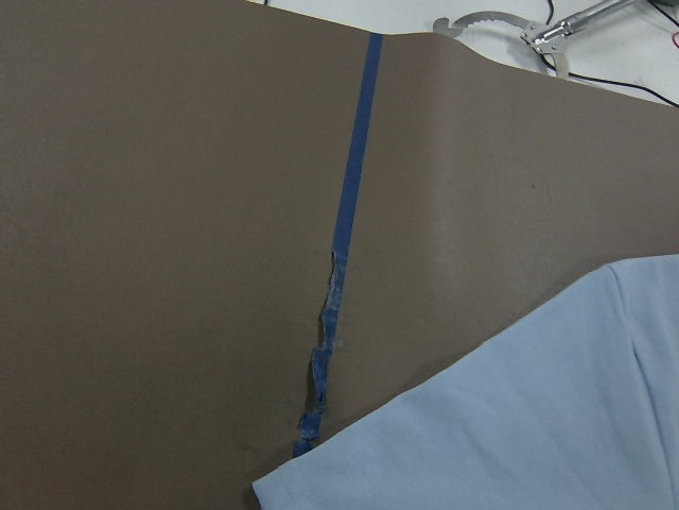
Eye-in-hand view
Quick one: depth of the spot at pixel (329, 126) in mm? 327 millimetres.
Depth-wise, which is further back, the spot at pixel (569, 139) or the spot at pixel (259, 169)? The spot at pixel (569, 139).
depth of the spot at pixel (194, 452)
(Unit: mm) 221 millimetres.
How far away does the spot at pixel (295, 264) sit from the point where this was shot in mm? 275 millimetres.
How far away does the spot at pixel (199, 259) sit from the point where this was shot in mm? 267 millimetres.
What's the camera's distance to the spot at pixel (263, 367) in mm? 245 millimetres.
